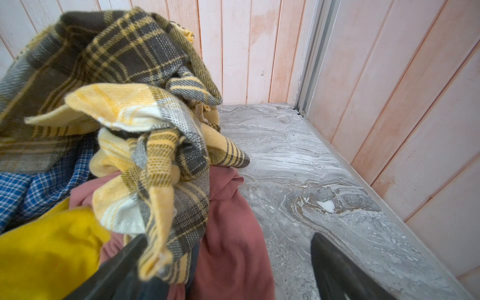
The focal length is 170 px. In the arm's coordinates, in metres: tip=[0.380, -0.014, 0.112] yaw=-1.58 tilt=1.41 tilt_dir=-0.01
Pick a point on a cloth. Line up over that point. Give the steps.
Cloth: at (234, 274)
Going straight down, the gripper lands at: (229, 295)
Gap right in the picture ≈ 0.005 m
Gap up in the picture ≈ 0.015 m
Picture right, in the arm's axes = (cos(yaw), sin(yaw)) = (cos(-1.58), sin(-1.58)) = (-0.009, -1.000)
Picture up, in the arm's axes = (-sin(yaw), cos(yaw)) = (1.000, -0.009)
Move = gap right * picture right + gap up * picture up = 0.005 * (-0.009, -1.000) + 0.015 * (1.000, -0.009) = (0.015, -0.005) m
Target = tip + move = (0.380, -0.014) + (0.015, -0.005) = (0.395, -0.019) m
Distance to move = sqrt(0.015^2 + (-0.005)^2) = 0.016 m
Lined up before moving (within 0.02 m)? 0.016 < 0.02, so yes
